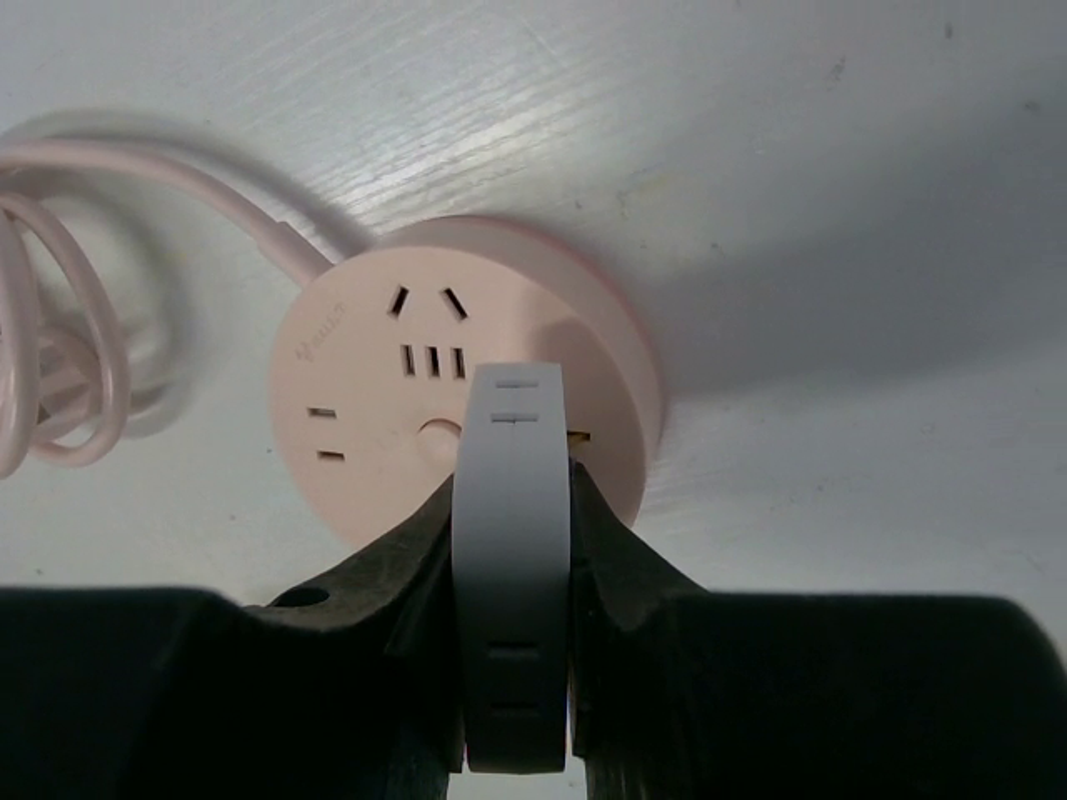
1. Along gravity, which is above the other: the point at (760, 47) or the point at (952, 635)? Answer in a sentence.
The point at (952, 635) is higher.
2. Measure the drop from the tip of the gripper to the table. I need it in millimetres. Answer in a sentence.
I'd estimate 36 millimetres.
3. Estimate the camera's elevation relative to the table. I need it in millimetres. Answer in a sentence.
It's 156 millimetres up.
